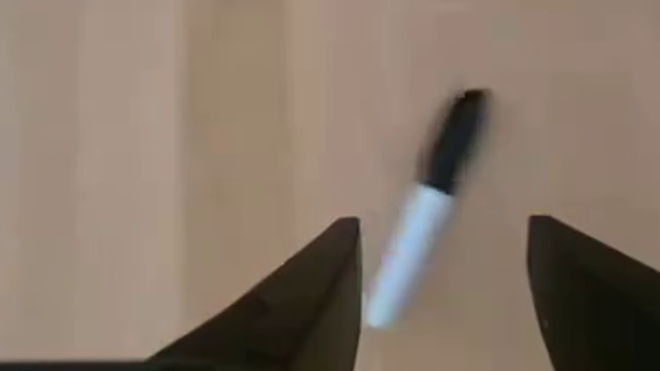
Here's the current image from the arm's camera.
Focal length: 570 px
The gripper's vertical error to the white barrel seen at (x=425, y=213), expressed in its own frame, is 3.5 centimeters down.
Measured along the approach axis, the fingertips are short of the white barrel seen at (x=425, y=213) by 7.7 centimeters.
